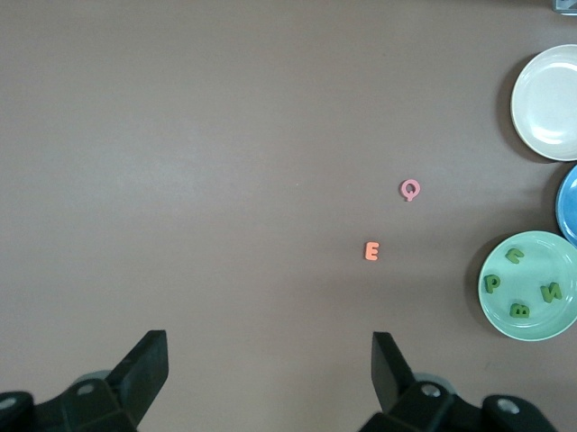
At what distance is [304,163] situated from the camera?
62.5 centimetres

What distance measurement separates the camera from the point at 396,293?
63.9cm

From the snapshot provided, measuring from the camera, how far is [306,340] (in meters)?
0.64

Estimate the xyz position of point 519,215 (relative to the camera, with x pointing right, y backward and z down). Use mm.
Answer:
(419, -636, -8)

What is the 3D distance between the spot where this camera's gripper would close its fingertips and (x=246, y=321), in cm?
49.4

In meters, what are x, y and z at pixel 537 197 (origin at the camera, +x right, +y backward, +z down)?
(0.451, -0.634, -0.041)

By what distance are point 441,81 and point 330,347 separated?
523 mm

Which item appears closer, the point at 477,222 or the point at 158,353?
the point at 158,353

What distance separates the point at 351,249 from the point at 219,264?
23.9 cm

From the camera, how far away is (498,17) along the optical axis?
2.029 ft

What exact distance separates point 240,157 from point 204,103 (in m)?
0.11

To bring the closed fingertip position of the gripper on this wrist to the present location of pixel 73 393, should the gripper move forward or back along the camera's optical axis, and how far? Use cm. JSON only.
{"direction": "back", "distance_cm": 6.2}

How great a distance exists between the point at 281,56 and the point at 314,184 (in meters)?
0.23

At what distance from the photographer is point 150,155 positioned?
2.031ft

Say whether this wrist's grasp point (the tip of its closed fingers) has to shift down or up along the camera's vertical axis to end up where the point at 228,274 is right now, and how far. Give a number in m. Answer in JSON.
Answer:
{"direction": "down", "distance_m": 0.036}

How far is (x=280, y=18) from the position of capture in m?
0.61

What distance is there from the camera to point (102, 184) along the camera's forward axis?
0.62 metres

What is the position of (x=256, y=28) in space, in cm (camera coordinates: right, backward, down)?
(-6.1, -61.1, -33.7)

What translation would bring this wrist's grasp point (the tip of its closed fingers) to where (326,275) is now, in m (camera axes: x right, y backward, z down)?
(0.075, -0.471, 0.040)

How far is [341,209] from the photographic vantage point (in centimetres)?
63.0

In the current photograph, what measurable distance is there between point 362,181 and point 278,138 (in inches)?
6.69

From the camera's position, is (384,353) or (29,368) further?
(29,368)

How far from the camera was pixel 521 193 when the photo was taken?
634 mm

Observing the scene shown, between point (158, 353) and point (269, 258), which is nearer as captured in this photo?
point (158, 353)

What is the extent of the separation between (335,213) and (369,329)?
223 millimetres
